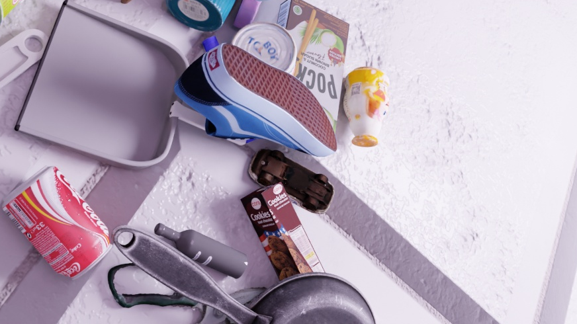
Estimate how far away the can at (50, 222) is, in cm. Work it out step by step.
Opposite edges: (24, 182), (94, 265)
Actual size ≈ 10.8 cm
Size in pixels = √((94 − 24)² + (265 − 182)²) = 109 px
Focal length ≈ 610 px
Distance = focal length × actual size / size in pixels = 610 × 10.8 / 109 = 60.4 cm
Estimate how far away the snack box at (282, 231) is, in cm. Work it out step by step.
Opposite edges: (259, 188), (300, 273)
Actual size ≈ 11.3 cm
Size in pixels = √((300 − 259)² + (273 − 188)²) = 94 px
Distance = focal length × actual size / size in pixels = 610 × 11.3 / 94 = 73.3 cm
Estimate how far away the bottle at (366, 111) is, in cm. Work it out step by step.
Opposite edges: (366, 66), (366, 147)
Actual size ≈ 11.3 cm
Size in pixels = 147 − 66 = 81 px
Distance = focal length × actual size / size in pixels = 610 × 11.3 / 81 = 85.1 cm
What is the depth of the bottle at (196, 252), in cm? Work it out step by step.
Opposite edges: (154, 228), (245, 270)
Actual size ≈ 11.3 cm
Size in pixels = √((245 − 154)² + (270 − 228)²) = 100 px
Distance = focal length × actual size / size in pixels = 610 × 11.3 / 100 = 68.9 cm
